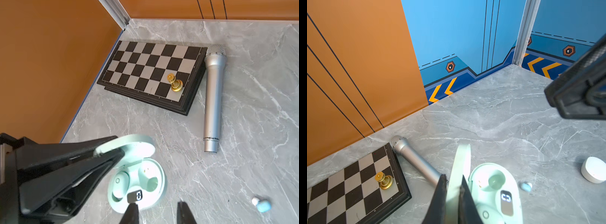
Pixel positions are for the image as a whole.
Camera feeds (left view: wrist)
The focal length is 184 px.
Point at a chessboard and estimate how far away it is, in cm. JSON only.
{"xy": [150, 69], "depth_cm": 49.7}
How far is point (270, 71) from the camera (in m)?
0.388
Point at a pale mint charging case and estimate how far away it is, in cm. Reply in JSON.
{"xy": [158, 191], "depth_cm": 16.0}
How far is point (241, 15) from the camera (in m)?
0.488
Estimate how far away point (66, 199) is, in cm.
16.4
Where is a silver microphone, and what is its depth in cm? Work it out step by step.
Location: (213, 98)
Edge pixels: (213, 152), (215, 53)
Size in pixels = sqrt((215 - 213)^2 + (152 - 53)^2) = 99 px
Physical size ≈ 20.3 cm
Depth = focal length * physical size / size in pixels = 184 * 20.3 / 99 = 37.7 cm
